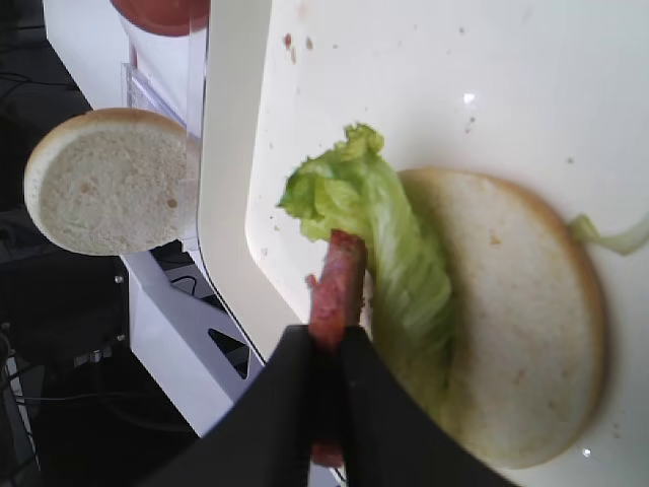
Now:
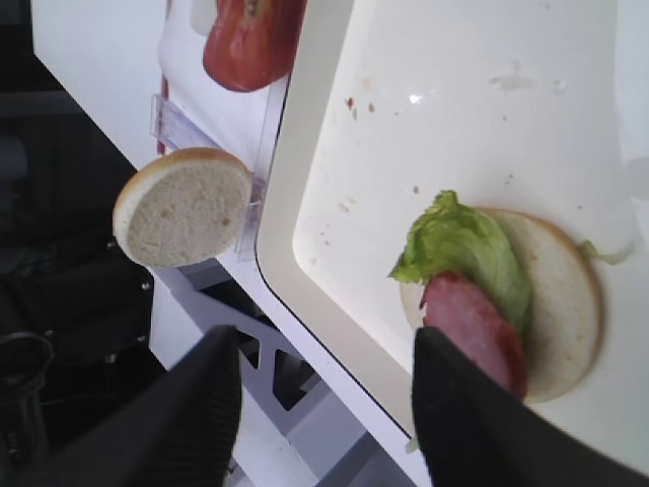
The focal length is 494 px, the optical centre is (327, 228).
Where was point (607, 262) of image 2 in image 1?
[613, 250]
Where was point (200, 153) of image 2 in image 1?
[122, 114]
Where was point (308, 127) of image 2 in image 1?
[244, 77]
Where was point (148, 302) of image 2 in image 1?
[124, 298]
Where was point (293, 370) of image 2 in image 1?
hidden
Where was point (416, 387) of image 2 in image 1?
on the gripper
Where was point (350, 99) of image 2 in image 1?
[287, 36]
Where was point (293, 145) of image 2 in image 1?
[227, 102]
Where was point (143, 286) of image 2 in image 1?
[116, 279]
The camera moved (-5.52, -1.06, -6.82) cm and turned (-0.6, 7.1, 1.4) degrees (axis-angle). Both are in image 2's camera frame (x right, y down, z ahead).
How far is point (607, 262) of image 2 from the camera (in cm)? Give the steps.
In image 1: (613, 250)
Lens distortion: small
Corrected for the turn = (613, 250) rotated by (0.6, -7.1, -1.4) degrees = (537, 238)
Disparity in x = 537 - 607 = -70 px
Pixels from centre = 537 - 327 = 210 px
Depth = (focal length × move right - pixels from centre × move ahead) / disparity = (494 × (-5.52) - 210 × (-6.82)) / (-70) = (-2726.88 - (-1432.2)) / (-70) = -1294.68 / (-70) = 18.5 cm
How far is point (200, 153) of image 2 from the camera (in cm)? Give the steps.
In image 1: (122, 114)
Lens distortion: small
Corrected for the turn = (122, 114) rotated by (0.6, -7.1, -1.4) degrees = (42, 107)
Disparity in x = 42 - 200 = -158 px
Pixels from centre = 42 - 327 = -285 px
Depth = (focal length × move right - pixels from centre × move ahead) / disparity = (494 × (-5.52) - (-285) × (-6.82)) / (-158) = (-2726.88 - 1943.7) / (-158) = -4670.58 / (-158) = 29.6 cm
